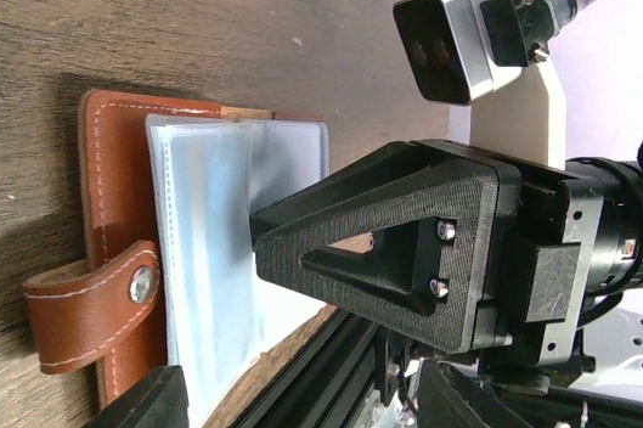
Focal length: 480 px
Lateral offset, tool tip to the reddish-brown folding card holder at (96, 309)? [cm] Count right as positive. -5
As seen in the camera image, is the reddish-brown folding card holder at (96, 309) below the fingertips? no
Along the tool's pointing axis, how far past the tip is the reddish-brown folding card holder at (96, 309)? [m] 0.02
